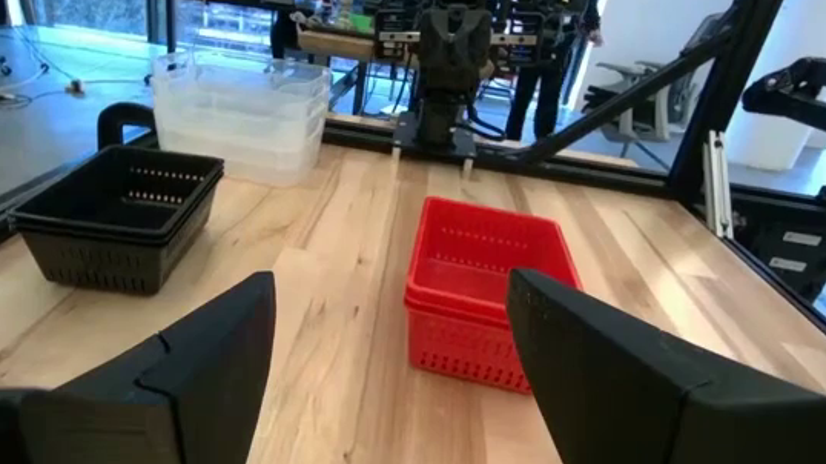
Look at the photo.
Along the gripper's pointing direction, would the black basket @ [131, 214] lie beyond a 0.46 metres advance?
No.
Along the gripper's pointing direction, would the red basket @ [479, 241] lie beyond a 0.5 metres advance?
No.
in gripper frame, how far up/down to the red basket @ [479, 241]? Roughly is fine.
Down: 13 centimetres.
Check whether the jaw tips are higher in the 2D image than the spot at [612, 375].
Yes.
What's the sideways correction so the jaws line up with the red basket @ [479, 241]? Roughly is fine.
Right: 11 centimetres.
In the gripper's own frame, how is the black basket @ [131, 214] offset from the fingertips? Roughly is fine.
Left: 21 centimetres / down: 11 centimetres / forward: 34 centimetres.
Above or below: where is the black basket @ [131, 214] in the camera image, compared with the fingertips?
Above.
